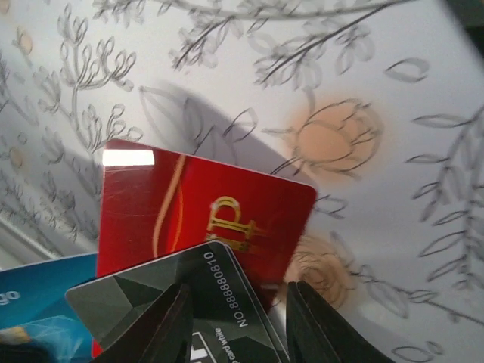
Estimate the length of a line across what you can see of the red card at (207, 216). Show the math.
Real size ≈ 5.5 cm
Edge pixels: (102, 207), (304, 225)
Apparent size = √((304 − 102)² + (225 − 207)²) = 203 px
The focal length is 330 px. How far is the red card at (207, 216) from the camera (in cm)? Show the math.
Depth = focal length × real size / apparent size = 330 × 5.5 / 203 = 8.9 cm
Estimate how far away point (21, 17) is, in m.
0.12
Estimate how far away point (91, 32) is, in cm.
10.1
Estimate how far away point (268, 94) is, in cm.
8.0
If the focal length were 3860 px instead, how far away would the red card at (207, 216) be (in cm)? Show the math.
Depth = focal length × real size / apparent size = 3860 × 5.5 / 203 = 104.6 cm
